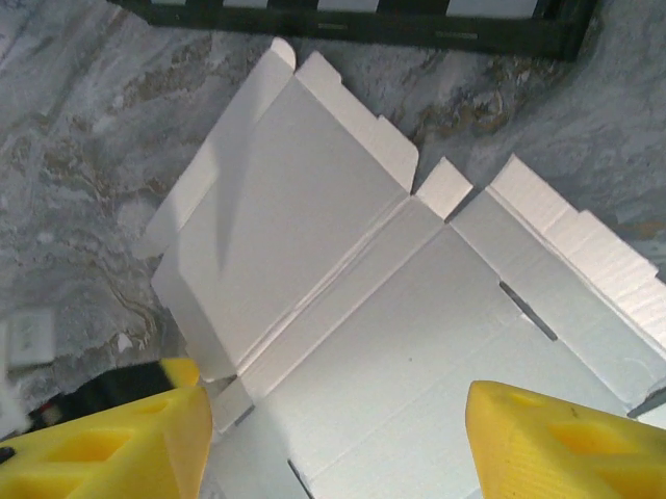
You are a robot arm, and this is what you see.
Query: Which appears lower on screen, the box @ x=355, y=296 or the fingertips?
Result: the fingertips
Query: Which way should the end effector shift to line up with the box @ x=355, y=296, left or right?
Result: right
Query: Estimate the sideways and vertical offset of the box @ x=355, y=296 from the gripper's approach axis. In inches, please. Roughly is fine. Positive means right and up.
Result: 1, -3
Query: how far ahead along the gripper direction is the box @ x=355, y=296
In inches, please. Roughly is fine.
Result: 6
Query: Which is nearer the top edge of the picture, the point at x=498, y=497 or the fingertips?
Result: the fingertips
